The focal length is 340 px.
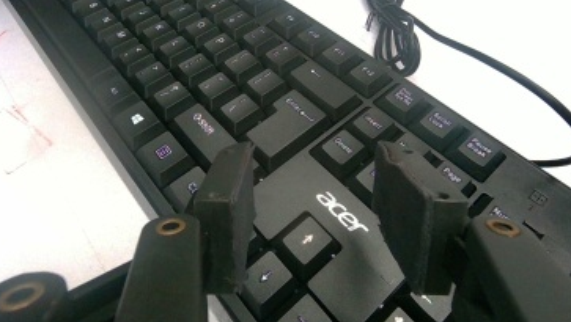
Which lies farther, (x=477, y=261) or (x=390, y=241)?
(x=390, y=241)

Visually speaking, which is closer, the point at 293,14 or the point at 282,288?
the point at 282,288

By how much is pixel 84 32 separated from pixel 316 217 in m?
0.169

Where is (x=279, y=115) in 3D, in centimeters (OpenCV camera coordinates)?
(-0.3, -2.0, 15.1)

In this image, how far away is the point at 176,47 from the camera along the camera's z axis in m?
0.177

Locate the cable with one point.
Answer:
[397,22]

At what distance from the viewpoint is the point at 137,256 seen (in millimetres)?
63

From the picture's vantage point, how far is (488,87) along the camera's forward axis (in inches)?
7.47

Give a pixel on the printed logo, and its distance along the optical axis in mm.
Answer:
[342,211], 131 mm

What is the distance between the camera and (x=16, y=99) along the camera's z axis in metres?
0.186

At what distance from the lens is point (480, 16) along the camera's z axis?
0.750 ft

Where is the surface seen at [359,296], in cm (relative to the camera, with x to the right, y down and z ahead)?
(2.5, 4.5, 11.6)

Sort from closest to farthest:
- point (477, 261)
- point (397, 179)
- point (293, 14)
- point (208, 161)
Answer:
point (477, 261) → point (397, 179) → point (208, 161) → point (293, 14)

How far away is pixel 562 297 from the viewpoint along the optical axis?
51mm

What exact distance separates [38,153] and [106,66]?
0.177 feet

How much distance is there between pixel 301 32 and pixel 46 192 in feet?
0.484

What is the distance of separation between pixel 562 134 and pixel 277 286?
6.46 inches

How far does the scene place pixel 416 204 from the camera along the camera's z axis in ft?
0.245

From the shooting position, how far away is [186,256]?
0.205 ft
